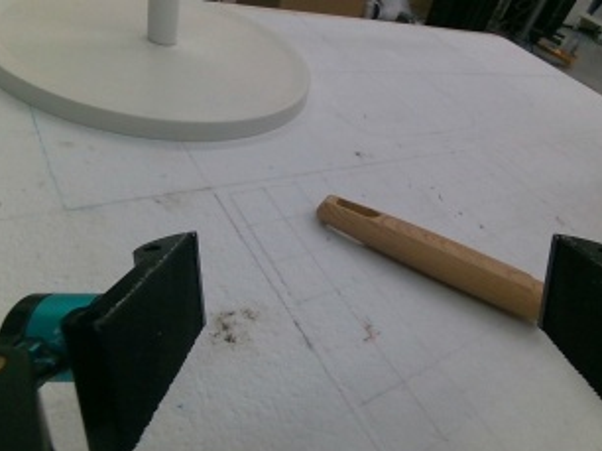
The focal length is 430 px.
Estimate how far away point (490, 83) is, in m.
0.499
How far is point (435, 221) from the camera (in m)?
0.257
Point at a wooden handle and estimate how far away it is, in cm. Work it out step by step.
Location: (423, 251)
Opposite edges: (423, 273), (440, 237)
Size in pixels = sqrt((440 - 423)^2 + (273 - 237)^2) = 40 px
True size ≈ 2.0 cm
Distance = focal length * true size / size in pixels = 430 * 2.0 / 40 = 21.5 cm
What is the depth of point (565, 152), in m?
0.407
